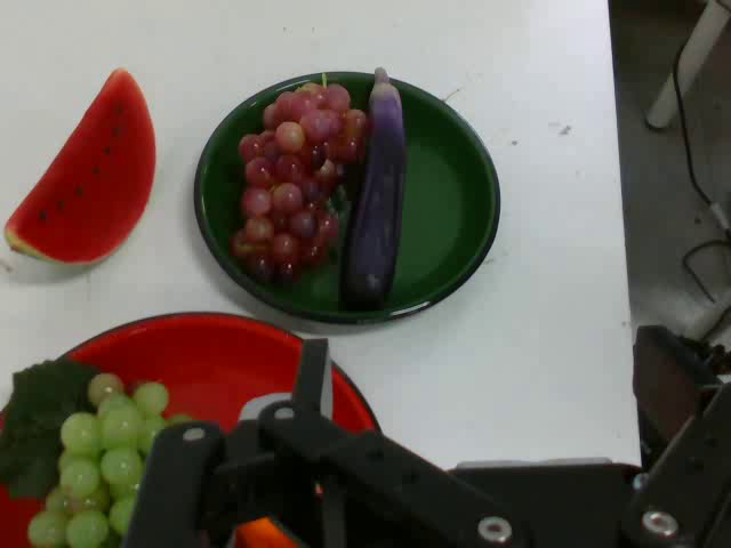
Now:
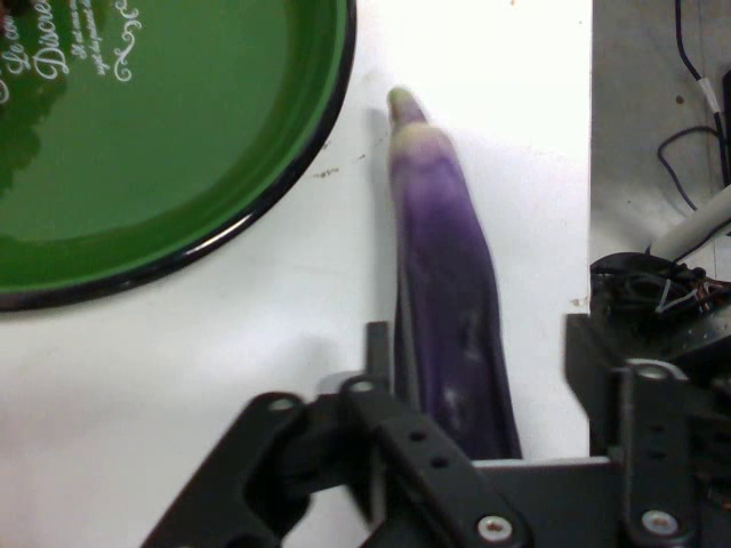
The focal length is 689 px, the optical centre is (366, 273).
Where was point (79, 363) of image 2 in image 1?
[379, 354]
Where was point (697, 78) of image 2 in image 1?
[708, 203]
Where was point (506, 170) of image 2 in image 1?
[578, 261]
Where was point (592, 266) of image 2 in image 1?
[635, 346]
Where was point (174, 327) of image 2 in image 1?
[420, 338]
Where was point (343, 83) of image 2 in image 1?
[495, 221]
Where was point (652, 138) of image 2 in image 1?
[677, 250]
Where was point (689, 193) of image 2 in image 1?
[709, 291]
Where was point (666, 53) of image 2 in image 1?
[682, 184]
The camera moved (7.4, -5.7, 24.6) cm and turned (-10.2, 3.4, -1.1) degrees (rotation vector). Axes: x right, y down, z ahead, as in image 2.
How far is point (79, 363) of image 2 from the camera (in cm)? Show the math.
Match in image 1: (379, 354)
Lens distortion: small
Corrected for the turn = (379, 354) rotated by (10.2, -3.4, 1.1) degrees = (338, 231)
Parallax in x = 338 - 79 = 259 px
Pixels from centre = 338 - 366 = -28 px
Depth = (focal length * move right - pixels from centre * move ahead) / parallax = (689 * 7.4 - (-28) * 24.6) / 259 = (5098.6 - (-688.8)) / 259 = 5787.4 / 259 = 22.3 cm
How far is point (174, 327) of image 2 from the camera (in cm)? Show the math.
Match in image 1: (420, 338)
Lens distortion: small
Corrected for the turn = (420, 338) rotated by (10.2, -3.4, 1.1) degrees = (379, 216)
Parallax in x = 379 - 174 = 205 px
Pixels from centre = 379 - 366 = 13 px
Depth = (focal length * move right - pixels from centre * move ahead) / parallax = (689 * 7.4 - 13 * 24.6) / 205 = (5098.6 - 319.8) / 205 = 4778.8 / 205 = 23.3 cm
